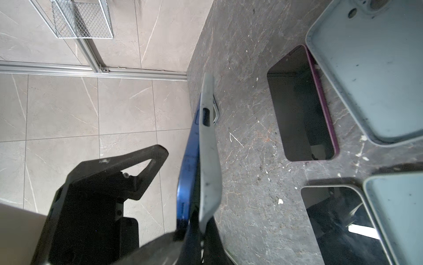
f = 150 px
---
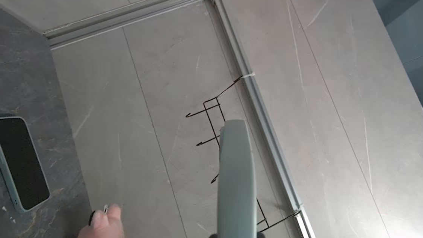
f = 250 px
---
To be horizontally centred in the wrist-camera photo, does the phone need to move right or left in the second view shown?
right
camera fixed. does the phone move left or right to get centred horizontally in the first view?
left
